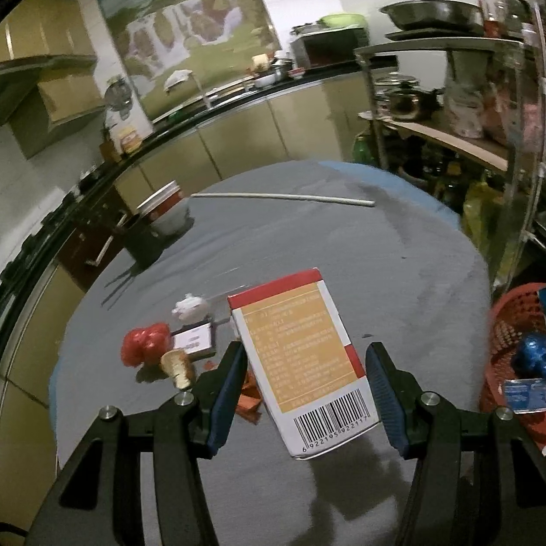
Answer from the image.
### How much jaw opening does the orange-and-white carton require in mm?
Approx. 46 mm.

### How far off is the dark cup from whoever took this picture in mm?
Approx. 509 mm.

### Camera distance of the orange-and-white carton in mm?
Approx. 113 mm.

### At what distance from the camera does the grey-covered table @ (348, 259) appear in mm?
Approx. 365 mm.

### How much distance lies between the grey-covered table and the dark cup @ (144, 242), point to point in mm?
Approx. 440 mm.

